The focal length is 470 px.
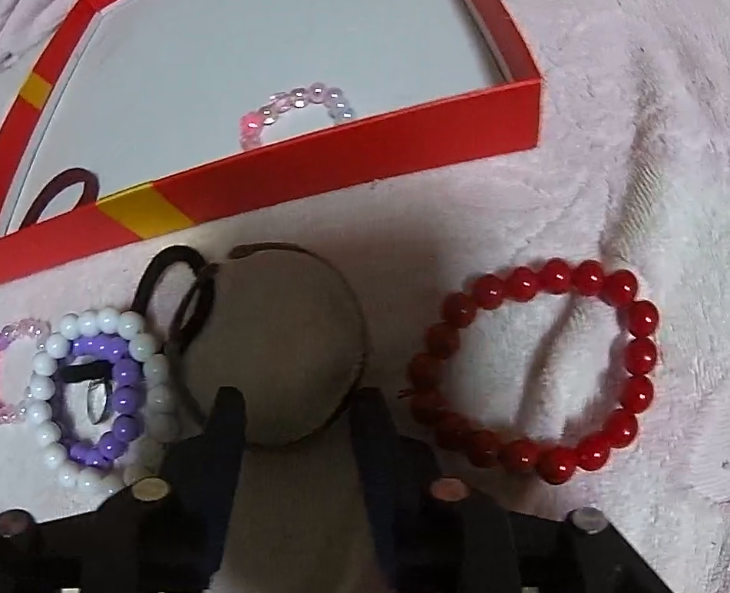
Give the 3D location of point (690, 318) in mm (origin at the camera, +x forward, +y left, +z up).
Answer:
(111, -93, -7)

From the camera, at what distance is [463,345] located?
12.6 centimetres

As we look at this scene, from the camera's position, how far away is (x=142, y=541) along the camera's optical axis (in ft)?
0.213

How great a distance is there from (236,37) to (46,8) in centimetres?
41.1

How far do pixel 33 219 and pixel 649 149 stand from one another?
10.74 inches

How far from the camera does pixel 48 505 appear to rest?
0.137 metres

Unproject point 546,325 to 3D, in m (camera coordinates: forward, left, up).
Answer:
(0.122, -0.050, -0.008)

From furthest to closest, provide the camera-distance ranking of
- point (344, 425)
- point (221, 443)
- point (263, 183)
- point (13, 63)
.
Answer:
point (13, 63), point (263, 183), point (344, 425), point (221, 443)

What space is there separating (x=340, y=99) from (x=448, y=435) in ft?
0.412

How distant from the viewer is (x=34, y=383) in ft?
0.454

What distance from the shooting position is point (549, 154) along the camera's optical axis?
0.475 feet

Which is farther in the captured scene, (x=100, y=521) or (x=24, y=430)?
(x=24, y=430)

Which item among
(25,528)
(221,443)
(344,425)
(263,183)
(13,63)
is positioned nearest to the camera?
(25,528)

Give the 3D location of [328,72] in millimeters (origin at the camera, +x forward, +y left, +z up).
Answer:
(180, 13, 92)

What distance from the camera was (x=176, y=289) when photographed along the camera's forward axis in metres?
0.156

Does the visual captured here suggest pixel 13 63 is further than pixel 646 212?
Yes

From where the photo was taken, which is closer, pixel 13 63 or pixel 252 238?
pixel 252 238

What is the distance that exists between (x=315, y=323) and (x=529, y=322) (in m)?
0.061

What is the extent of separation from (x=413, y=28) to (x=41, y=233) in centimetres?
17.9

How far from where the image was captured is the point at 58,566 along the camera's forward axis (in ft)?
0.194

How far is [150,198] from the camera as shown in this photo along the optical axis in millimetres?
145

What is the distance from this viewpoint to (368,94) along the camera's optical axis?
0.169 metres

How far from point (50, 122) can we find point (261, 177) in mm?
203
